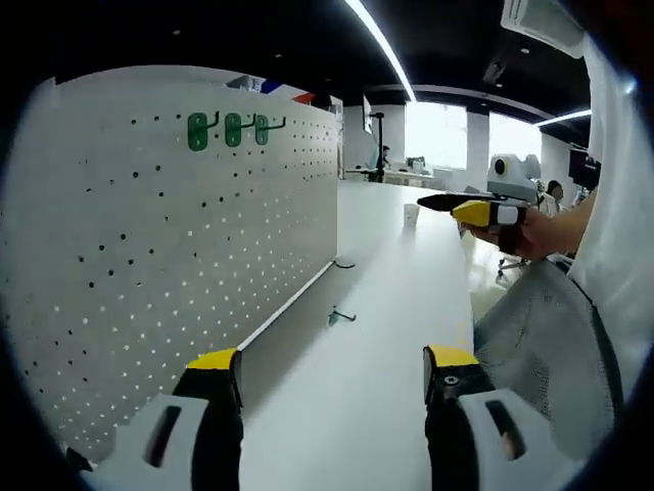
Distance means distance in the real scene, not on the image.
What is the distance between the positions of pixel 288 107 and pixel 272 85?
4146 millimetres

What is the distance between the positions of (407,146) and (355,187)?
4.13 m

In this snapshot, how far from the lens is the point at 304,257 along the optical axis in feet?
1.43

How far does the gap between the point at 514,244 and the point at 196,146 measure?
428 mm

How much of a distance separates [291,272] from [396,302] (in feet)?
0.71

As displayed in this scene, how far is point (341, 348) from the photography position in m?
0.31

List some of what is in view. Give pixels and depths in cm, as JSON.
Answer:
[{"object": "white table", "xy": [387, 307], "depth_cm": 40.1}, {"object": "white pegboard", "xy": [152, 256], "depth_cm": 16.2}, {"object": "small white cup", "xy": [410, 215], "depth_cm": 81.1}]

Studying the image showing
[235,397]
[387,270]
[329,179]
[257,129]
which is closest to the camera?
[235,397]

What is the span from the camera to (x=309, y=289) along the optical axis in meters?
0.46

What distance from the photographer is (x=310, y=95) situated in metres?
3.95

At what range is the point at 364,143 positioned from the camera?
16.183ft

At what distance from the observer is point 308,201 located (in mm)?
407

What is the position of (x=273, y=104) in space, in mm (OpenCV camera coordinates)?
(-84, -213, 260)

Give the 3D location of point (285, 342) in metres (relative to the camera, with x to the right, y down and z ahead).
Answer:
(-0.073, 0.151, 0.326)

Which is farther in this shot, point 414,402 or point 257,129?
point 257,129

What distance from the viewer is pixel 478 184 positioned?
4363 mm

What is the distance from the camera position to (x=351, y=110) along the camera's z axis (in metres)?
4.74

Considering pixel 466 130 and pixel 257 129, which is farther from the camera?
pixel 466 130
